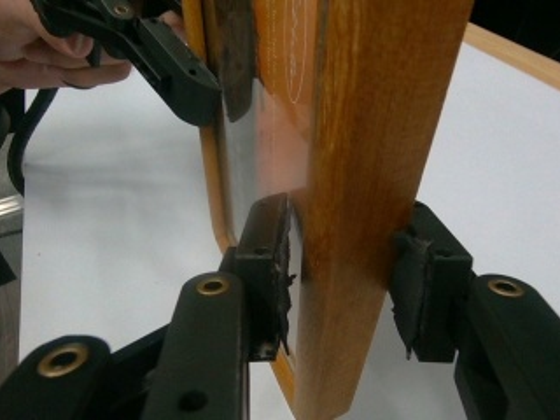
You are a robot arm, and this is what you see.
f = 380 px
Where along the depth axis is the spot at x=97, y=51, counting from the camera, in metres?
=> 0.178 m
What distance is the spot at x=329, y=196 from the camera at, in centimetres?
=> 7.1 cm
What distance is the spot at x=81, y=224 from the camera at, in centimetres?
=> 29.9 cm
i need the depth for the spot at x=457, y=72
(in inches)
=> 16.3 in
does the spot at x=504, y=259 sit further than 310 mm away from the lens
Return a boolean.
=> false
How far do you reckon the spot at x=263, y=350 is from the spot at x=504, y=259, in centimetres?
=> 22.3 cm
